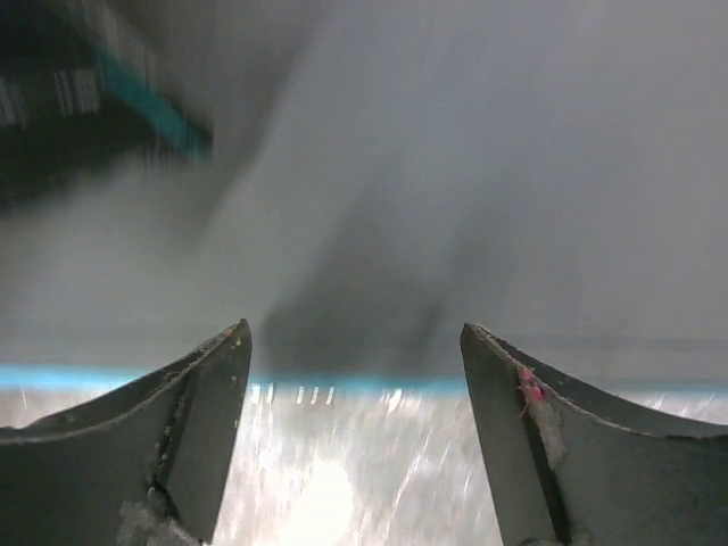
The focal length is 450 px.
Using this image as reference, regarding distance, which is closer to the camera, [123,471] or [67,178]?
[123,471]

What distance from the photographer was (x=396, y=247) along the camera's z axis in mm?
171

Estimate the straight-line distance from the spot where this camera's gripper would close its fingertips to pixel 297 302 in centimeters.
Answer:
3.2

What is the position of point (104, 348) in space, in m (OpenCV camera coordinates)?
(-0.098, 0.028, 0.167)

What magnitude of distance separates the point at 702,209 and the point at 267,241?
17.2 cm

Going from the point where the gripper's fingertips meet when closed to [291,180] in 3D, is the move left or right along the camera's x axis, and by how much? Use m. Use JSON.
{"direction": "left", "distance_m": 0.025}

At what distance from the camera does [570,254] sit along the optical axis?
0.174 metres

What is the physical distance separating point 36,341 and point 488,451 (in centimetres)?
16.5

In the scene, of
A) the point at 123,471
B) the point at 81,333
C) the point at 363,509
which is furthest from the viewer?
the point at 363,509

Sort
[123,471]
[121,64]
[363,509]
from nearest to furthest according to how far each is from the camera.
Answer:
[123,471]
[121,64]
[363,509]

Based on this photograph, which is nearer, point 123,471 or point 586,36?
point 123,471

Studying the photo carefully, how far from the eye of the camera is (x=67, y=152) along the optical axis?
10.8 centimetres

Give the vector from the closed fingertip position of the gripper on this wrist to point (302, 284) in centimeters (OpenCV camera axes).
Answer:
(-2.1, -1.7, 2.1)

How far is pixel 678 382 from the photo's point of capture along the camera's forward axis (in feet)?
0.575

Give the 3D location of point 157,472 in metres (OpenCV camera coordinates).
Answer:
(-0.038, 0.037, 0.082)

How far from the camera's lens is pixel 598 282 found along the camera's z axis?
174mm

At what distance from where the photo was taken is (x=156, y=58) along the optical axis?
0.168m

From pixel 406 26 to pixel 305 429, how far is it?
0.181 metres

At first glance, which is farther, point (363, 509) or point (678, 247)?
point (363, 509)

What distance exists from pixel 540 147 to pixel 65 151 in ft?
0.519

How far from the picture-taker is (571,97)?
0.174 m

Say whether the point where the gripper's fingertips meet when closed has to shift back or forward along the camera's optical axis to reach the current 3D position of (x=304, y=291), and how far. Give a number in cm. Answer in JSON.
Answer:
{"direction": "forward", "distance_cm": 2.1}

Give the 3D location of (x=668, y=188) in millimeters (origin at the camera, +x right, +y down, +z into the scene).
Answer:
(122, -34, 175)

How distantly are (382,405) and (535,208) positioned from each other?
11.3cm

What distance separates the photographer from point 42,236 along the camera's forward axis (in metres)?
0.167

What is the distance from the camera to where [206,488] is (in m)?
0.108

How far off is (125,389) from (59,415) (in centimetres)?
1.4
